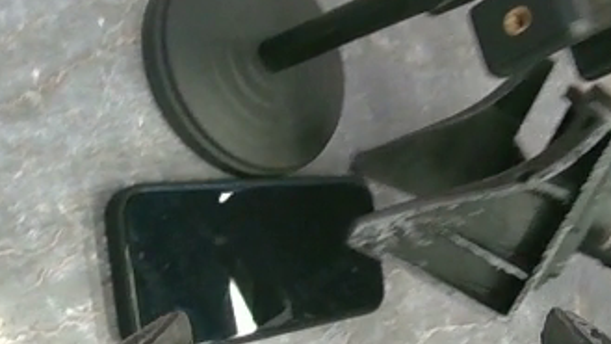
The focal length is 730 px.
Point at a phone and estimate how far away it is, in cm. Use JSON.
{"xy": [249, 255], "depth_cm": 34.0}
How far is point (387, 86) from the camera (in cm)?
43.8
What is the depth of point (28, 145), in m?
0.283
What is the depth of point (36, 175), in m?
0.284
